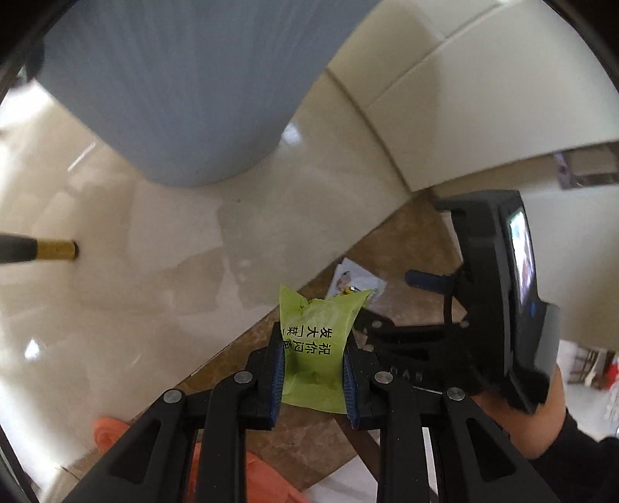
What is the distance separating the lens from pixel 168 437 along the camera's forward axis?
0.150 ft

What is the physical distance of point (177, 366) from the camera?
19.4cm

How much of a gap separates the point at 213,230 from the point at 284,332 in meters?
0.150

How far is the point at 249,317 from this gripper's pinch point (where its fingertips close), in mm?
107

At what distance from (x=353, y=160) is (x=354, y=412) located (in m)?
0.277

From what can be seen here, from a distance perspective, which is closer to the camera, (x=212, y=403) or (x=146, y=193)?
(x=212, y=403)

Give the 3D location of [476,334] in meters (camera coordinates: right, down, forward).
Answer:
(0.076, 0.029, 0.094)

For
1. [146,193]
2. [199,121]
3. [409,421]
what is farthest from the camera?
[146,193]

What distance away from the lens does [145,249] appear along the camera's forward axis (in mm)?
190

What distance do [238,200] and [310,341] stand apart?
173 millimetres

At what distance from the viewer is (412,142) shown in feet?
0.847

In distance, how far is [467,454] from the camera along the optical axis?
0.129 feet

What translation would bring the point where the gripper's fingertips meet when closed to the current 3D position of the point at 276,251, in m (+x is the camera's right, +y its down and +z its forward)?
(-0.034, -0.054, 0.105)

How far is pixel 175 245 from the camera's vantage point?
0.200 m

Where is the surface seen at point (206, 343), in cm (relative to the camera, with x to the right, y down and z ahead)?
(-9.6, 6.5, 20.5)

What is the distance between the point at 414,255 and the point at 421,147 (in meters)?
0.136

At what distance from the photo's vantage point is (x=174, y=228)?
0.657 ft

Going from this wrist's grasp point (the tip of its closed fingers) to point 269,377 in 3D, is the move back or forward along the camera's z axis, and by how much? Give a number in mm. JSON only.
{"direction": "back", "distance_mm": 53}

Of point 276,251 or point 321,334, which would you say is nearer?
point 321,334

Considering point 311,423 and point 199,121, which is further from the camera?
point 311,423

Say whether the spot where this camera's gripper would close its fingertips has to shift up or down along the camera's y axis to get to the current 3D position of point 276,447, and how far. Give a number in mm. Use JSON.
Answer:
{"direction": "down", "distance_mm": 156}

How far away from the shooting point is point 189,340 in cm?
20.0

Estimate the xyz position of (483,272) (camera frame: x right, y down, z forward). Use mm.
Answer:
(73, 0, 87)

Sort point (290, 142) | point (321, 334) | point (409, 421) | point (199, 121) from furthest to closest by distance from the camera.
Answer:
point (290, 142) → point (199, 121) → point (321, 334) → point (409, 421)

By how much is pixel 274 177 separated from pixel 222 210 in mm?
63

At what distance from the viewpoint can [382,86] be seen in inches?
9.04

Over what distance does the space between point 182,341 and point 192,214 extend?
0.116m
